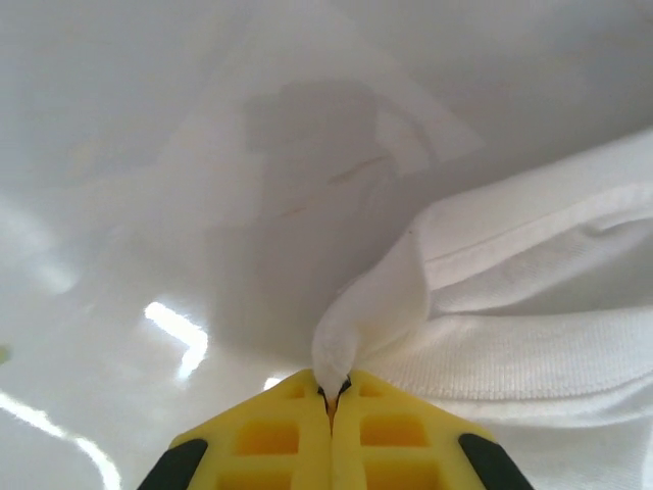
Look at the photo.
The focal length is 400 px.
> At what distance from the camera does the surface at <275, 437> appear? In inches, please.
2.8in
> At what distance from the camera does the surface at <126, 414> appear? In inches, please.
4.1in
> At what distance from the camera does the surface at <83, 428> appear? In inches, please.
4.1in
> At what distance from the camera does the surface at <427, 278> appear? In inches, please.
3.3in
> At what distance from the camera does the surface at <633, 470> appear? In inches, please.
4.2in
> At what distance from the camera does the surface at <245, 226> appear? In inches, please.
3.6in
